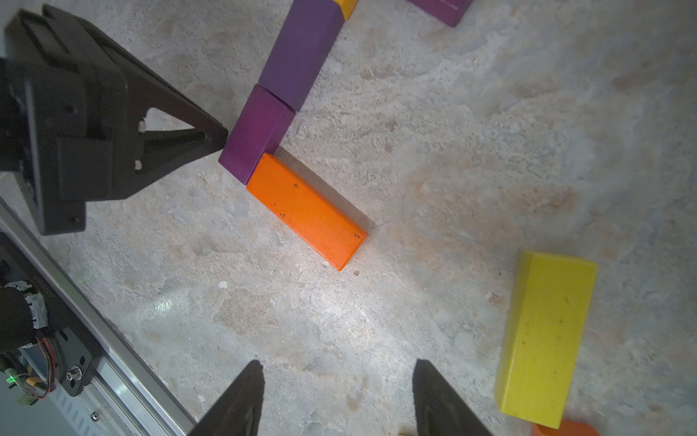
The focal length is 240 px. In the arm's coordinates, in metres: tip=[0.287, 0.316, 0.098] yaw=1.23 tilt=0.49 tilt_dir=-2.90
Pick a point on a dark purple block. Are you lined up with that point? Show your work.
Dark purple block: pixel (313, 23)
Where the gripper would land: (373, 299)
Offset right in the image ≈ -0.037 m
Offset up in the image ≈ 0.170 m
Image right, in the arm's axes = (cos(yaw), sin(yaw)) = (cos(1.23), sin(1.23)) = (0.334, 0.942)
Image up, in the arm's axes = (-sin(yaw), cos(yaw)) = (-0.942, 0.334)
Move = offset right × image right + offset up × image up = -0.037 × (0.334, 0.942) + 0.170 × (-0.942, 0.334) = (-0.172, 0.022) m
Goal = tip + move = (0.287, 0.316) + (-0.172, 0.022) = (0.115, 0.338) m
Distance to move = √((-0.172)² + 0.022²) = 0.173 m
Lined up (within 0.02 m)? 0.173 ≥ 0.02, so no
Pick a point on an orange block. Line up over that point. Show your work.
Orange block: pixel (291, 198)
Where the gripper would land: (373, 299)
Offset right in the image ≈ -0.056 m
Offset up in the image ≈ 0.067 m
Image right, in the arm's axes = (cos(yaw), sin(yaw)) = (cos(1.23), sin(1.23)) = (0.334, 0.942)
Image up, in the arm's axes = (-sin(yaw), cos(yaw)) = (-0.942, 0.334)
Move = offset right × image right + offset up × image up = -0.056 × (0.334, 0.942) + 0.067 × (-0.942, 0.334) = (-0.082, -0.030) m
Goal = tip + move = (0.287, 0.316) + (-0.082, -0.030) = (0.205, 0.286) m
Distance to move = √((-0.082)² + (-0.030)²) = 0.087 m
Already lined up (within 0.02 m)? 0.087 ≥ 0.02, so no
